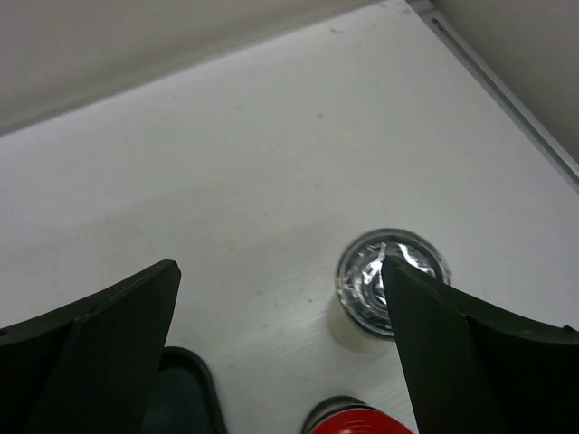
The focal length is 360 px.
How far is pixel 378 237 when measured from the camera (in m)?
0.21

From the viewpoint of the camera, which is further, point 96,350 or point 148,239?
point 148,239

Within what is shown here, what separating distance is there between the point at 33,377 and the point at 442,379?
0.09m

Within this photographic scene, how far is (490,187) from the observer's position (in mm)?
357

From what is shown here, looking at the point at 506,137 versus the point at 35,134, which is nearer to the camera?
the point at 506,137

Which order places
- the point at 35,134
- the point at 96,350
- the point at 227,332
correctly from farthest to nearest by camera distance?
the point at 35,134 → the point at 227,332 → the point at 96,350

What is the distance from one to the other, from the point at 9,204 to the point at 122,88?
0.19m

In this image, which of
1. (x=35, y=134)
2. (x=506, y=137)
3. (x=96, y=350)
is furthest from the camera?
(x=35, y=134)

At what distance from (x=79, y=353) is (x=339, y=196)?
30.2cm

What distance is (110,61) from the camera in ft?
1.41

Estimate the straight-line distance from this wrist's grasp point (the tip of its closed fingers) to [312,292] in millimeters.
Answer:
181

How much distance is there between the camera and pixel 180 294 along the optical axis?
328 millimetres

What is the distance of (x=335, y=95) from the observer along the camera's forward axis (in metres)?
0.42

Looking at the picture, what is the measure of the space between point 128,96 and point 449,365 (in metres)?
0.46

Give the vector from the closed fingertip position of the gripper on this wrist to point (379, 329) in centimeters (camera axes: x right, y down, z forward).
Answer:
(5.2, 3.9, 4.1)

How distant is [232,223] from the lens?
0.35 meters

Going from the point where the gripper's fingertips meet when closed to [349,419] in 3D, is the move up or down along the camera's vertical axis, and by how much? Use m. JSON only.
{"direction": "down", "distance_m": 0.074}

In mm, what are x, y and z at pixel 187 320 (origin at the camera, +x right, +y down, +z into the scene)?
(-93, 90, 318)

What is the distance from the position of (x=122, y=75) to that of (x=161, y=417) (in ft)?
1.30

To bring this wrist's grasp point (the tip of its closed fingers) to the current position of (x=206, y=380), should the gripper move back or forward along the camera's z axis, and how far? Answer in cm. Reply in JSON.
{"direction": "forward", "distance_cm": 12.5}

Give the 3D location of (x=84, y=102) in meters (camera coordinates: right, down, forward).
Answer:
(-0.256, -0.146, 0.437)

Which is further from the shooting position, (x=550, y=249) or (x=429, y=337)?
(x=550, y=249)

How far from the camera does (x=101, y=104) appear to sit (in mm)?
430

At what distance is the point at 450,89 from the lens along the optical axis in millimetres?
411

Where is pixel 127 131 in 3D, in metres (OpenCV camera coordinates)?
(-0.190, -0.103, 0.409)

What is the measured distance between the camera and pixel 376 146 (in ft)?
1.26

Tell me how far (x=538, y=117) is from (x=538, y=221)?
0.513 feet
